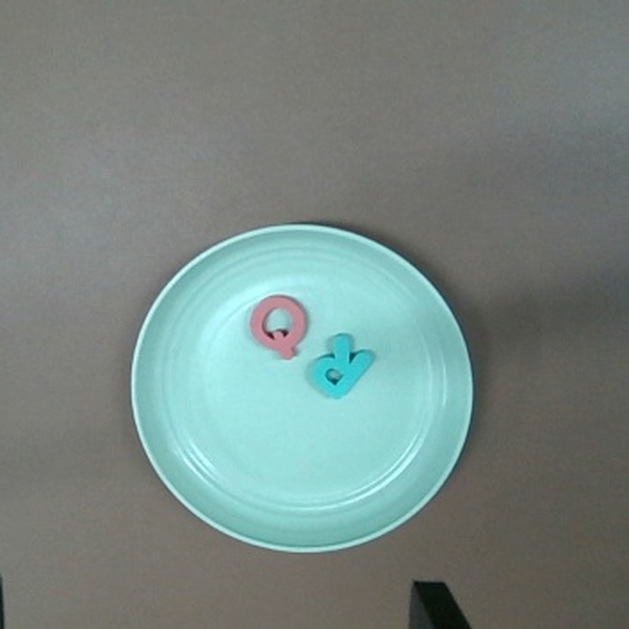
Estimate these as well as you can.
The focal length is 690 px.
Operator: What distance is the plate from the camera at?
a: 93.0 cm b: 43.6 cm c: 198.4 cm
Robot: b
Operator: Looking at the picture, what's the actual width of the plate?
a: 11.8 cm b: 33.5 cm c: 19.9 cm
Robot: c
